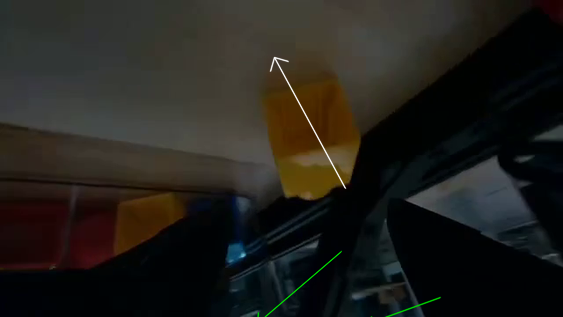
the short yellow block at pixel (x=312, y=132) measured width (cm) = 3.2
